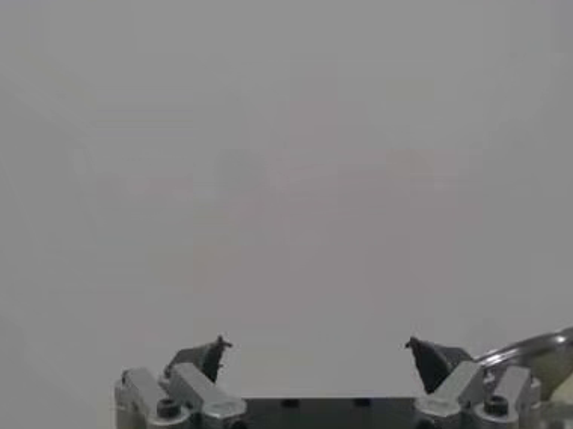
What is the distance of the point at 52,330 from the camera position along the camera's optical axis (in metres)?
0.611

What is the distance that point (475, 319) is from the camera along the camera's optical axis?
0.643 m

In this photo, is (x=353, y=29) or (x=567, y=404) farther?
(x=353, y=29)

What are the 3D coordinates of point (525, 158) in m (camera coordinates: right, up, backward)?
(0.325, 0.075, -0.672)

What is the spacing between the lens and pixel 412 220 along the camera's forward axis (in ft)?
2.140

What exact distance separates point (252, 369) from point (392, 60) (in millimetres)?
445

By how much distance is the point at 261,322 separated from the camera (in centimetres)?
62.7

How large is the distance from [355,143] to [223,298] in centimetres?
26.3

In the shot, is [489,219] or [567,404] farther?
[489,219]

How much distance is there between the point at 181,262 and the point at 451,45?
0.462 m

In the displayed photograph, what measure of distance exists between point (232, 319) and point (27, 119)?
0.362m

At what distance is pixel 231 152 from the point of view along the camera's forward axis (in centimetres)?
64.4

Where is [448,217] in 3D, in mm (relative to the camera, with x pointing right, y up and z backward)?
(215, -4, -656)

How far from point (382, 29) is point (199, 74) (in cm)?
25.1

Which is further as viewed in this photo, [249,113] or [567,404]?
[249,113]

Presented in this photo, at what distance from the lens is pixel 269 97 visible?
65.4 cm

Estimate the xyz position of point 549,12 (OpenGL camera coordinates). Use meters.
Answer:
(0.367, 0.280, -0.693)

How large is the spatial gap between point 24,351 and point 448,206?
0.570m

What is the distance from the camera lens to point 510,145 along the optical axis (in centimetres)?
67.2

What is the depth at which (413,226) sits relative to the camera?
2.138ft

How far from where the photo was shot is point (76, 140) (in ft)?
2.079
